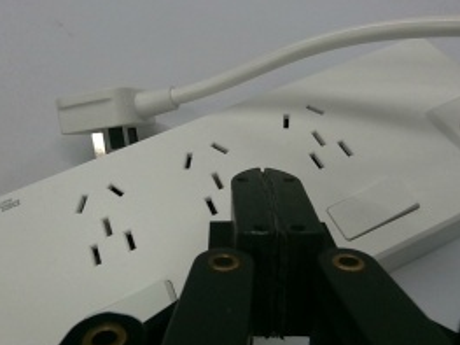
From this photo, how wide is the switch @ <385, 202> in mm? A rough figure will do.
Approx. 13 mm.
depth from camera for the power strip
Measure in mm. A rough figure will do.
Approx. 141 mm.
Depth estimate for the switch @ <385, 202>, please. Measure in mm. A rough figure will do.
Approx. 131 mm.
